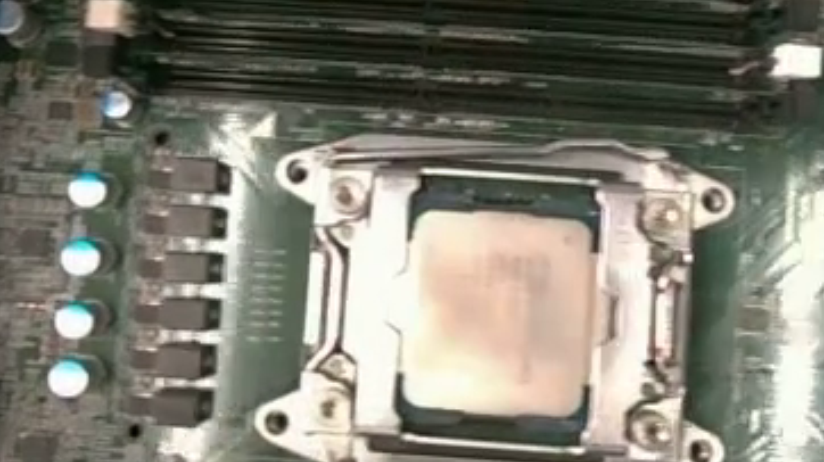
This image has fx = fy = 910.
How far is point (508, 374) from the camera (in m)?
0.193
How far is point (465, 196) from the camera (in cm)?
20.0
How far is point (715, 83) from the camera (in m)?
0.204
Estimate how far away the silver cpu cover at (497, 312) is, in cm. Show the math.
Actual span: about 8.2 cm
Edge pixels: (310, 306), (687, 320)
Span in the image = sqrt((687 - 310)^2 + (320 - 306)^2) = 377 px
Distance from the camera = focal length * actual span / span in the image = 910 * 8.2 / 377 = 19.8 cm
